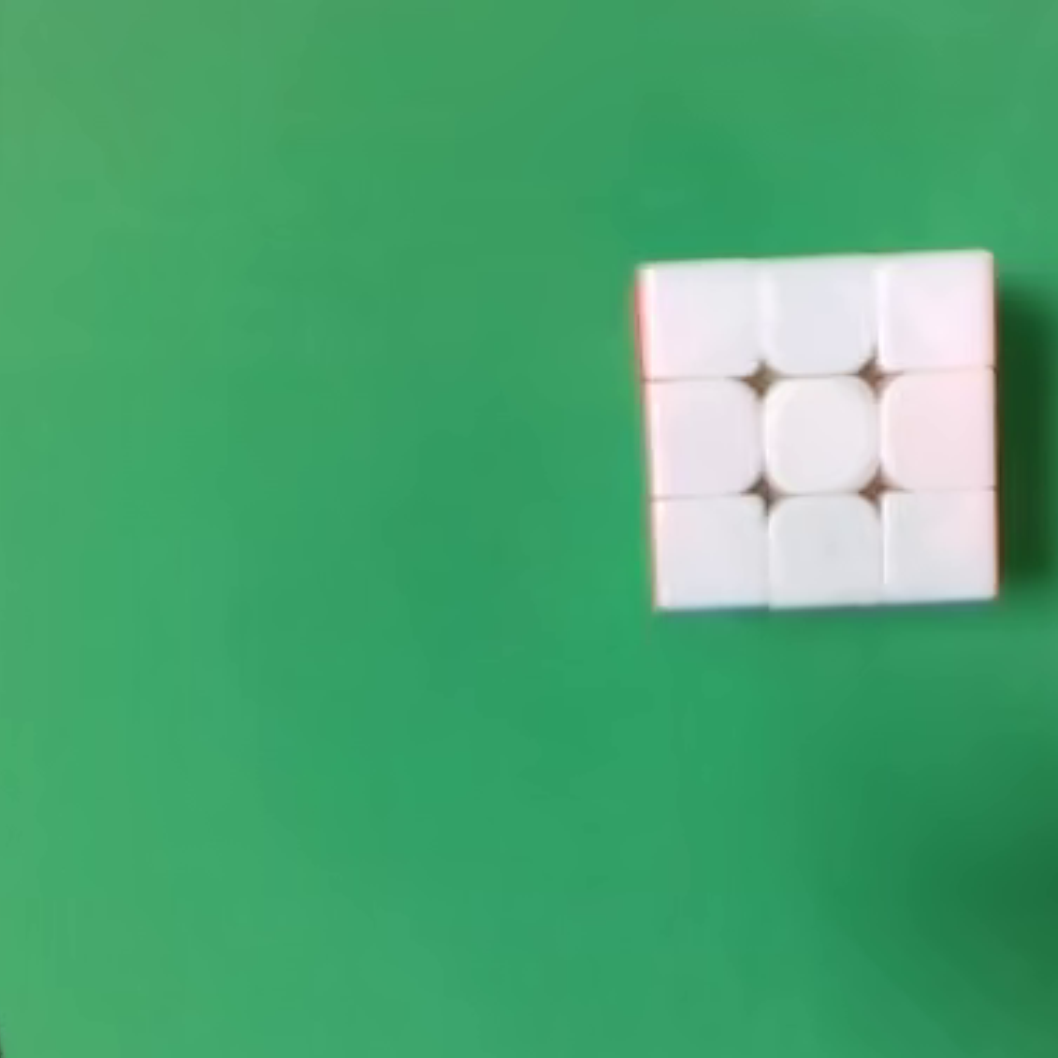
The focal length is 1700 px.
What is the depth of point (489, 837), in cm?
34.5
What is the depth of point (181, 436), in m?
0.335
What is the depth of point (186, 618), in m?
0.340
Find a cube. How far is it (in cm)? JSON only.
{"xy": [818, 427], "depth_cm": 28.0}
